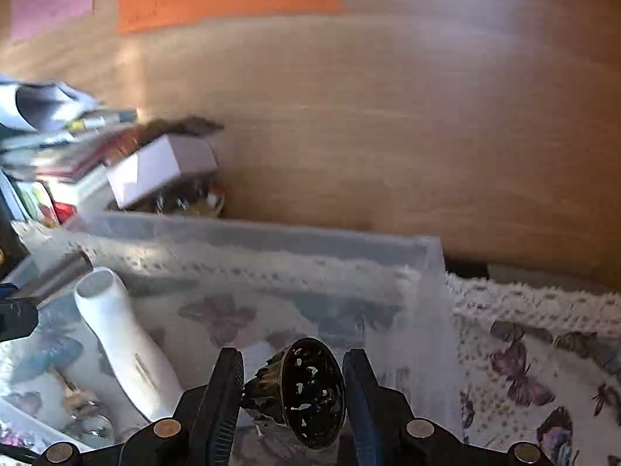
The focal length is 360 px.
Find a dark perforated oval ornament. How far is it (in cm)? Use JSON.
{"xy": [309, 392], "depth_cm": 10.5}
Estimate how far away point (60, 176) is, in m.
0.24
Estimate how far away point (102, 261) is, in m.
0.27
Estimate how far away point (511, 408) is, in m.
0.18
